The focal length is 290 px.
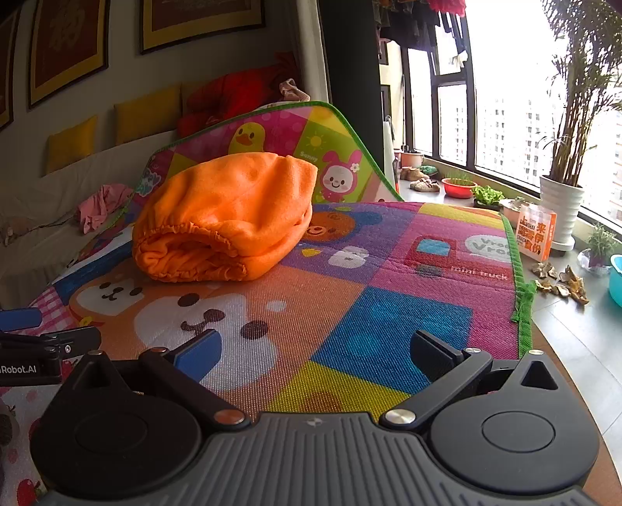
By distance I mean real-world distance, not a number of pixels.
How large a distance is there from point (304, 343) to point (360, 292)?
75mm

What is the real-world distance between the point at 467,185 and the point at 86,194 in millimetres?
2849

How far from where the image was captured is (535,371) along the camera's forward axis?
0.232ft

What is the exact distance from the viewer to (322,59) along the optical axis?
0.90 m

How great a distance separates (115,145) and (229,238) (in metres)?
1.45

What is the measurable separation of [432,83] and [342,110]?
8.299 ft

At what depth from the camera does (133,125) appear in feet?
3.75

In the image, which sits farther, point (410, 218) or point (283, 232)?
point (410, 218)

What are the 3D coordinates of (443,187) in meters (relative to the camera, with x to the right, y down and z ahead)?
(1.240, -0.734, 2.552)

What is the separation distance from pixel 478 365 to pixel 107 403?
105 millimetres

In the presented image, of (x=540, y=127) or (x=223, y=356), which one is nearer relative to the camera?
(x=223, y=356)

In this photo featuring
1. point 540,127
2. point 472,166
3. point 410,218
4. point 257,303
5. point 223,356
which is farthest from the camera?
point 472,166

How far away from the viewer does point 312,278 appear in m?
0.28

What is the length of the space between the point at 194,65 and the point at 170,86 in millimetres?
163

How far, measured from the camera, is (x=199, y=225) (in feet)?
0.82

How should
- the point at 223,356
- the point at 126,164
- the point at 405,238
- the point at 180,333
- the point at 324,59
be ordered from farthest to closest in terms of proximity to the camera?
the point at 126,164 → the point at 324,59 → the point at 405,238 → the point at 180,333 → the point at 223,356

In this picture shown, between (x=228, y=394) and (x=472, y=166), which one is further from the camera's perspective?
(x=472, y=166)

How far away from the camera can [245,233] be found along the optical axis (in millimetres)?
258

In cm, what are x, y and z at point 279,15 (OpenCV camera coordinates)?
(-18.9, -130.6, 110.5)

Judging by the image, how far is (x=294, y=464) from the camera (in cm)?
4.3

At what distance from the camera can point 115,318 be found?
23.4cm

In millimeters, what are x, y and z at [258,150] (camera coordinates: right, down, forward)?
(-132, -264, 632)

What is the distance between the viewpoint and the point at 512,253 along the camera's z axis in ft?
0.93
